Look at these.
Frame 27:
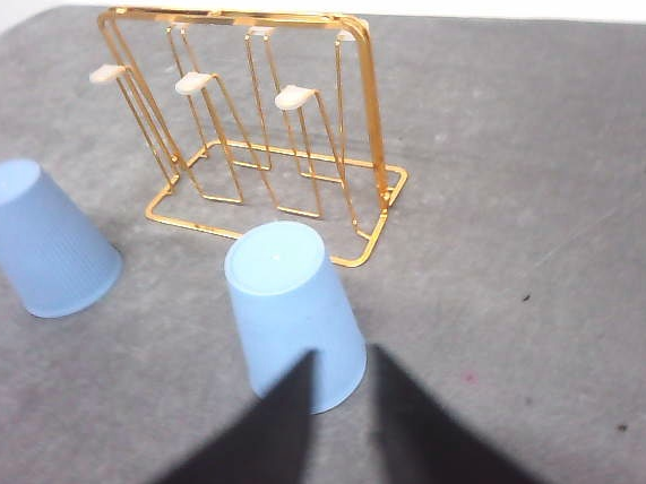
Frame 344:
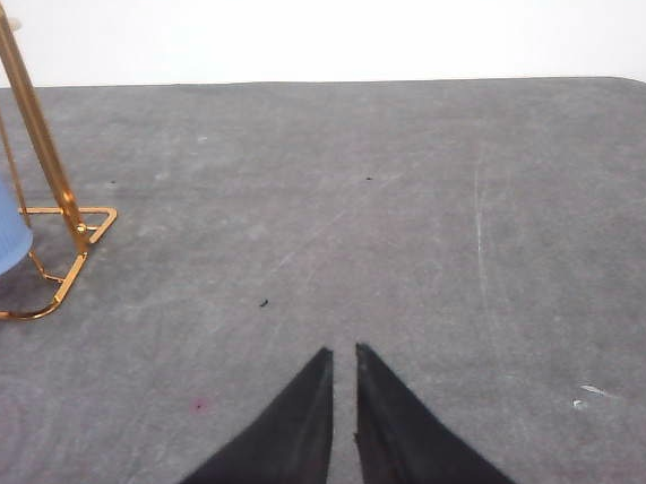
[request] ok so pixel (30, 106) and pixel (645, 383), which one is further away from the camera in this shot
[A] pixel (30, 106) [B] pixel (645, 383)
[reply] [A] pixel (30, 106)
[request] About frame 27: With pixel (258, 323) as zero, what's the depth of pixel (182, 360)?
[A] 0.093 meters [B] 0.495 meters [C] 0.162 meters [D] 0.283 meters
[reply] [A] 0.093 meters
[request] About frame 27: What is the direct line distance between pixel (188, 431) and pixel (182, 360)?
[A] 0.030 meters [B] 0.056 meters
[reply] [B] 0.056 meters
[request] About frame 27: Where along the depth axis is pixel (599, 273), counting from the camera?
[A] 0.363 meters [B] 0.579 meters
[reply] [A] 0.363 meters
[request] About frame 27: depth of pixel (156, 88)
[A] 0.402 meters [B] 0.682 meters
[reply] [B] 0.682 meters
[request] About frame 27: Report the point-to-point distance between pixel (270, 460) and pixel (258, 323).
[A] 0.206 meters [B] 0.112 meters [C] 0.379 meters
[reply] [A] 0.206 meters
